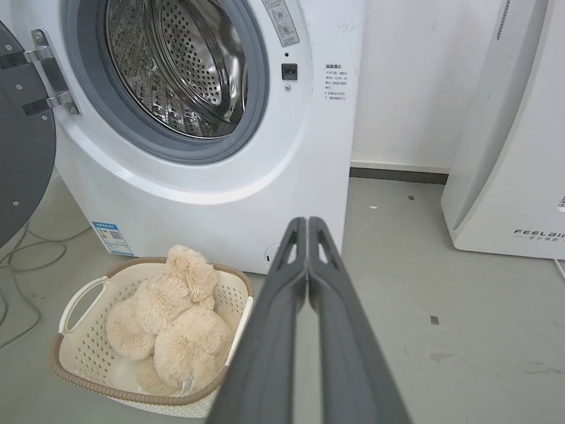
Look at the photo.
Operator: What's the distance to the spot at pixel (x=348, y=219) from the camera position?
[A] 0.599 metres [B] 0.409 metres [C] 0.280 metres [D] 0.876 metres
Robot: [D] 0.876 metres
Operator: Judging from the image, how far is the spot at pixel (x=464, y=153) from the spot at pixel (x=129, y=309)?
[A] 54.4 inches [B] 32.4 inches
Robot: [B] 32.4 inches
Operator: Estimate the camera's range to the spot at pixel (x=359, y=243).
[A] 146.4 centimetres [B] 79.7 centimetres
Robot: [B] 79.7 centimetres
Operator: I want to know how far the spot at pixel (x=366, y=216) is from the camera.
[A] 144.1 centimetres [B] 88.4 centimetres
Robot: [B] 88.4 centimetres
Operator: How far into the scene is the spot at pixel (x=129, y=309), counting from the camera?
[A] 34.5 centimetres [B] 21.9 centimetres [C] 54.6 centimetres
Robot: [C] 54.6 centimetres
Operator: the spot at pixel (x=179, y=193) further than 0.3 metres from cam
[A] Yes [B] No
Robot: [A] Yes
